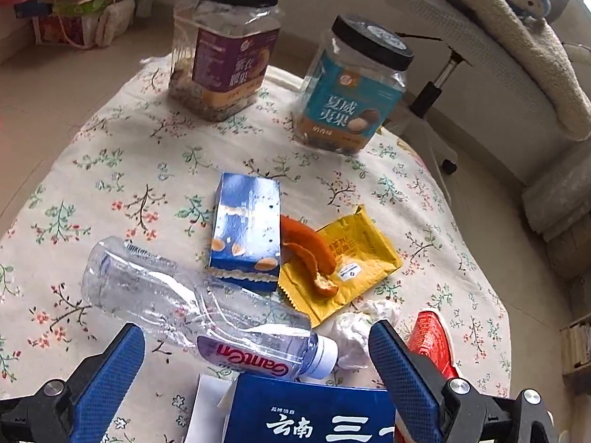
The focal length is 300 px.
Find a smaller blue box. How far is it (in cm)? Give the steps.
Location: (247, 229)
Opposite edges: (212, 227), (280, 236)
Span in the image = √((280 - 212)² + (236 - 227)²) = 69 px
Real span ≈ 5.7 cm
Distance = focal length · real span / span in the image = 300 · 5.7 / 69 = 24.8 cm
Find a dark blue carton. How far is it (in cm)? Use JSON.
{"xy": [311, 429], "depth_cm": 14.8}
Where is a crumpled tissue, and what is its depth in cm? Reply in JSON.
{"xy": [358, 332], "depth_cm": 21.1}
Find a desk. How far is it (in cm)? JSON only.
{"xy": [81, 198], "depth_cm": 23.1}
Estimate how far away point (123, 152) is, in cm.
26.9
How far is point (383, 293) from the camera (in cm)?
27.1
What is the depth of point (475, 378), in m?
0.25
